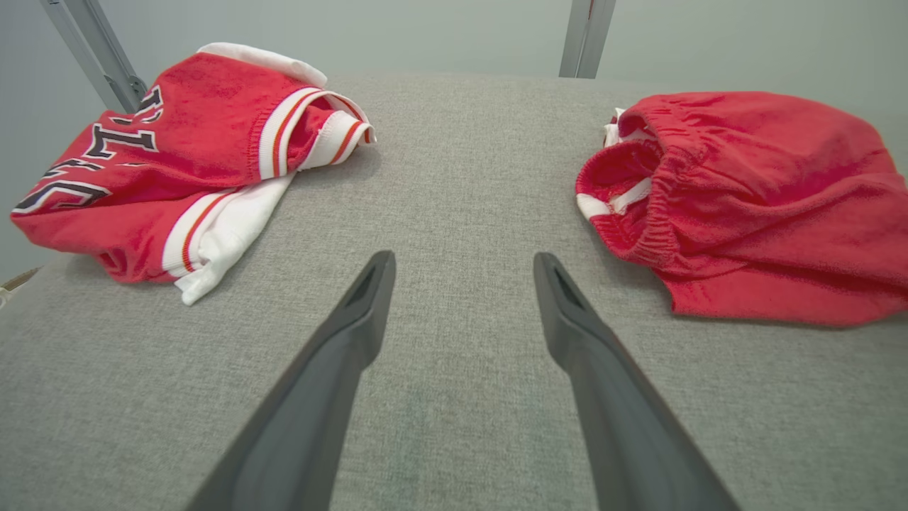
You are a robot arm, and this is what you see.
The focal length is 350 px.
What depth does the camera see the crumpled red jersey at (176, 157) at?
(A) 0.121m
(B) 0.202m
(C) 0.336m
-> B
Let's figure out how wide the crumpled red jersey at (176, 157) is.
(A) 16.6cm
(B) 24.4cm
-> A
